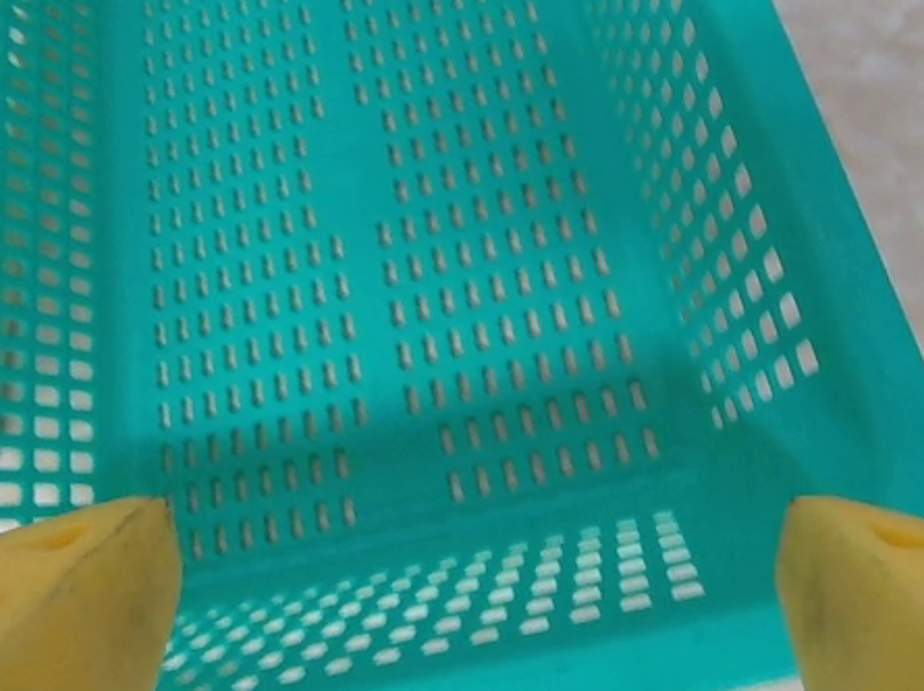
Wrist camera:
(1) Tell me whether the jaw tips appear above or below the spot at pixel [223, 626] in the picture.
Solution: above
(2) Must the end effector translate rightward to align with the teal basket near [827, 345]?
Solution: yep
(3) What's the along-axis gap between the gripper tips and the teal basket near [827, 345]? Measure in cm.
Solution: 6.4 centimetres
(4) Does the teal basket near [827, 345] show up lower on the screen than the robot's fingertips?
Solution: nope
